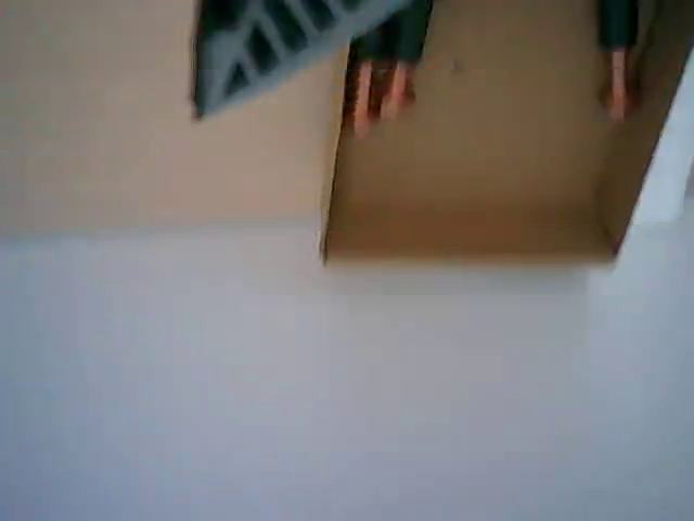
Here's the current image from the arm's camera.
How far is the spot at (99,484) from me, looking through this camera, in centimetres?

41.2 centimetres

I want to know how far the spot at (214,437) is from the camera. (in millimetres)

434 millimetres

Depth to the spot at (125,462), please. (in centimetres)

42.3 centimetres

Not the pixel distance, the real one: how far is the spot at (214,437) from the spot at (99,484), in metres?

0.098 metres

